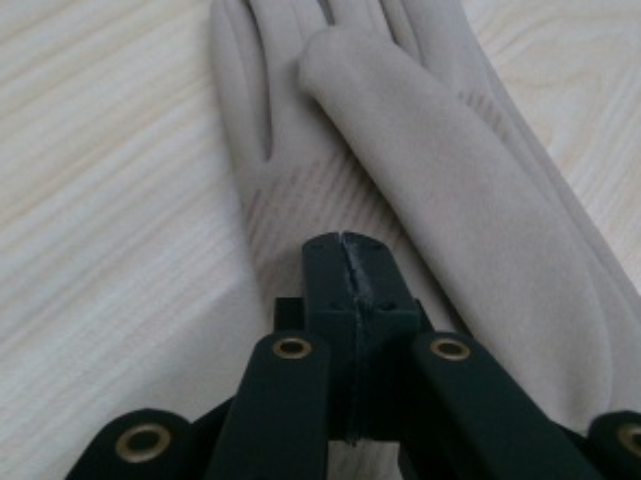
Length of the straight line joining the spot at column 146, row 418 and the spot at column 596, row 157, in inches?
approx 5.7 in
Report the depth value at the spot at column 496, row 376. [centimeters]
I'd say 6.6 cm.
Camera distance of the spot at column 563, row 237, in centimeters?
Around 10.3 cm.
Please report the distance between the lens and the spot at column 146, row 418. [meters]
It's about 0.059 m away.
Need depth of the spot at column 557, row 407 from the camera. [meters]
The depth is 0.095 m.
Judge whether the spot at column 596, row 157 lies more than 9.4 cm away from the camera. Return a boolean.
true
